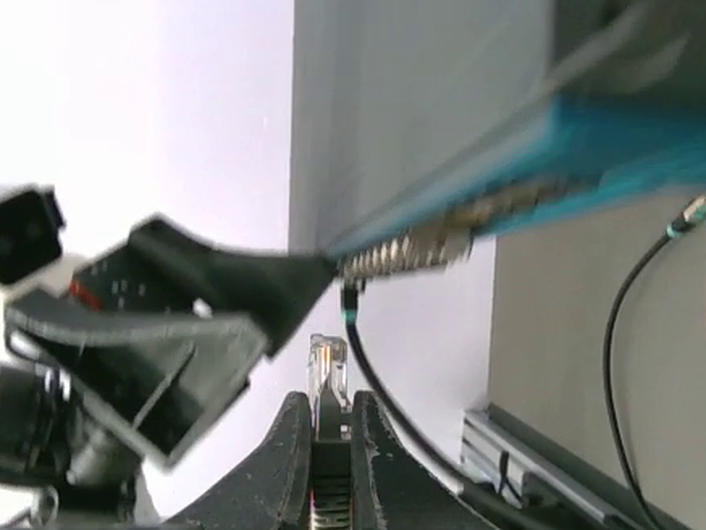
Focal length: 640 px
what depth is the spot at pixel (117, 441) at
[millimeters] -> roughly 334 millimetres
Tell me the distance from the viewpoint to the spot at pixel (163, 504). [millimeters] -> roughly 864 millimetres
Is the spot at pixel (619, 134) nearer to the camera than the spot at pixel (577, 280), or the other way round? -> the spot at pixel (619, 134)
